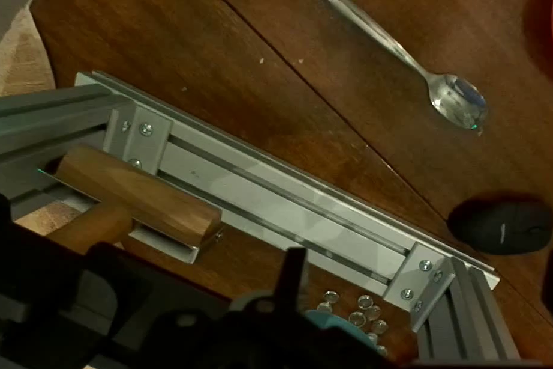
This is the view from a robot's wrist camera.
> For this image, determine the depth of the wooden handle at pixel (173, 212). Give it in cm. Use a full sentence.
The z-distance from the camera to the wooden handle at pixel (173, 212) is 32.3 cm.
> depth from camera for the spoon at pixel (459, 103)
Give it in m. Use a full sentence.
The camera sees the spoon at pixel (459, 103) at a depth of 0.429 m.
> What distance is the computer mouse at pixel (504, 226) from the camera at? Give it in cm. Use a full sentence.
The distance between the lens and the computer mouse at pixel (504, 226) is 45.7 cm.
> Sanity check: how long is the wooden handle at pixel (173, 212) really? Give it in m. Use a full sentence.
The physical length of the wooden handle at pixel (173, 212) comes to roughly 0.117 m.
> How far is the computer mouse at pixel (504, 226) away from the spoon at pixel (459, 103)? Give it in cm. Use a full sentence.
The computer mouse at pixel (504, 226) and the spoon at pixel (459, 103) sit about 13.5 cm from each other.
